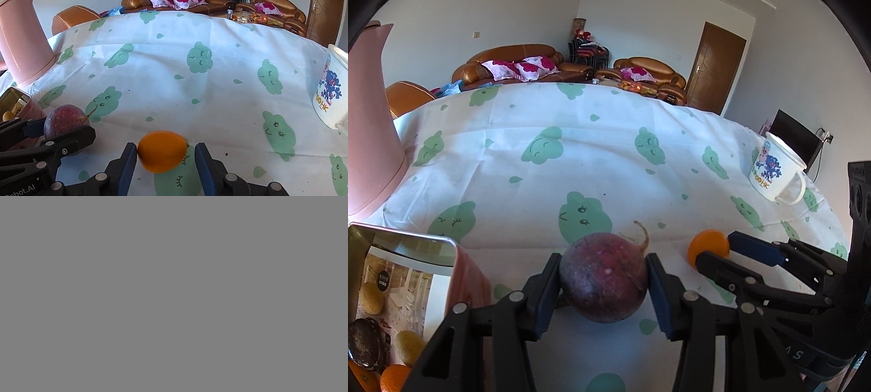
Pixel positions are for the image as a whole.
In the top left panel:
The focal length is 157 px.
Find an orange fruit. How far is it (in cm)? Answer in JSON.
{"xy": [162, 151], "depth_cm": 11.3}
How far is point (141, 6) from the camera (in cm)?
198.1
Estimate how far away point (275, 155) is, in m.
0.121
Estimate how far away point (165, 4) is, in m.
1.918
